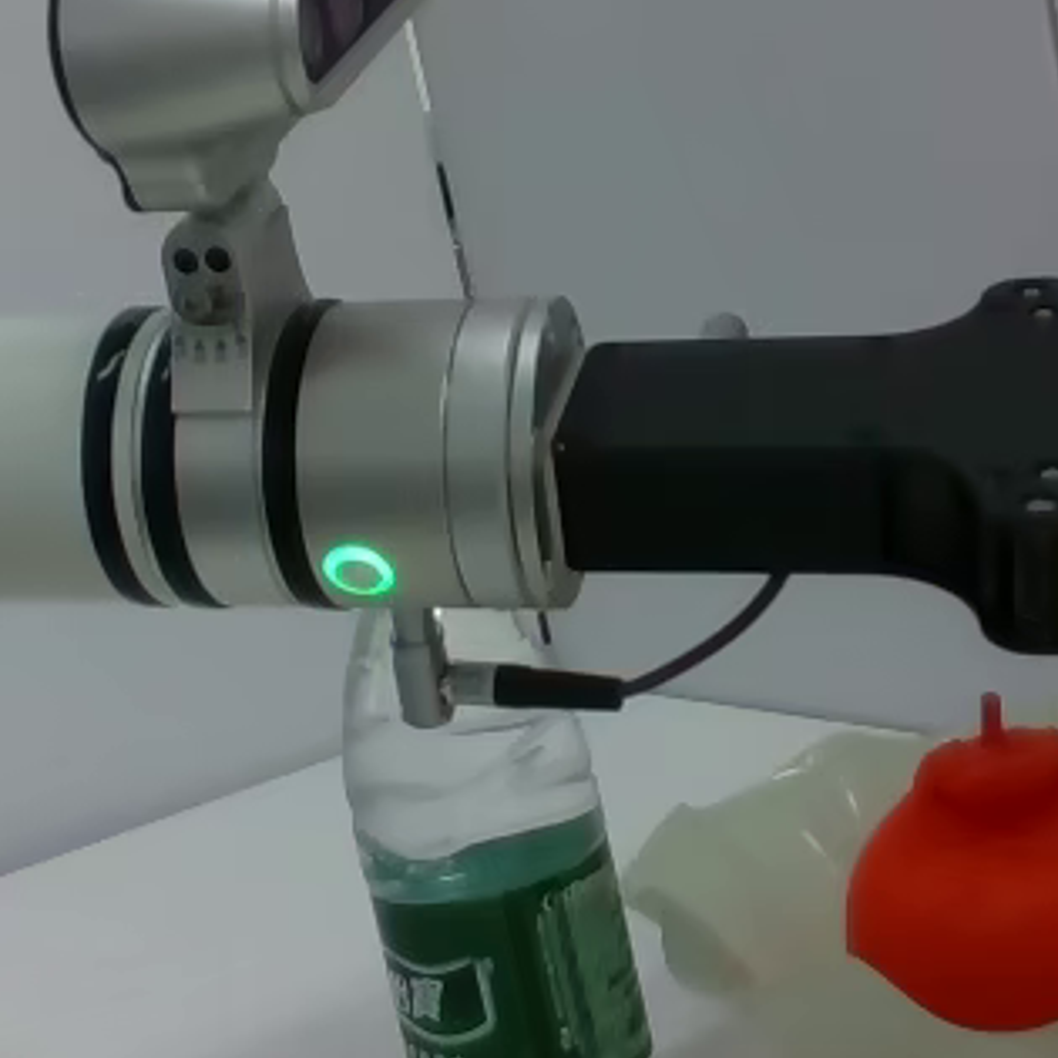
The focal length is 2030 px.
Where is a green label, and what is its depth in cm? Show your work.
Pixel: (518, 999)
Opposite edges: (401, 1018), (633, 964)
Span in pixels = √((633 − 401)² + (1018 − 964)²) = 238 px
Actual span ≈ 5.7 cm
Distance from the camera = focal length × actual span / span in pixels = 2030 × 5.7 / 238 = 48.6 cm
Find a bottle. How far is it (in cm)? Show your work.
Pixel: (475, 814)
Opposite edges: (381, 936), (617, 884)
Span in pixels = √((617 − 381)² + (936 − 884)²) = 242 px
Actual span ≈ 5.8 cm
Distance from the camera = focal length × actual span / span in pixels = 2030 × 5.8 / 242 = 48.7 cm
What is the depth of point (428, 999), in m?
0.48
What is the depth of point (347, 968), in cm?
69.6
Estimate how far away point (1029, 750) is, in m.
0.53
